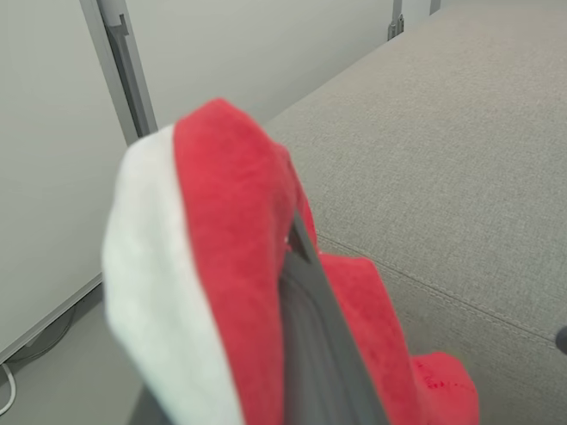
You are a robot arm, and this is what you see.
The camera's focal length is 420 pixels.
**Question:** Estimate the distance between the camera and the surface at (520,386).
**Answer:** about 35.3 centimetres

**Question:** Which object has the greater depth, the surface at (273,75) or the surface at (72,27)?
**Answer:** the surface at (273,75)

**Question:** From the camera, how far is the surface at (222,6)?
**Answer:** about 79.8 centimetres

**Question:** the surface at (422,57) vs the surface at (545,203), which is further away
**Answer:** the surface at (422,57)

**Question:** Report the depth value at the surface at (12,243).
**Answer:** about 62.7 centimetres

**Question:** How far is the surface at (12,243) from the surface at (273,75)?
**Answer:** about 66.7 centimetres

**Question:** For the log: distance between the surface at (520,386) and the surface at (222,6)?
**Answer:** about 77.4 centimetres

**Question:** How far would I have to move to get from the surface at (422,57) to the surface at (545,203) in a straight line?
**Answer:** about 40.3 centimetres

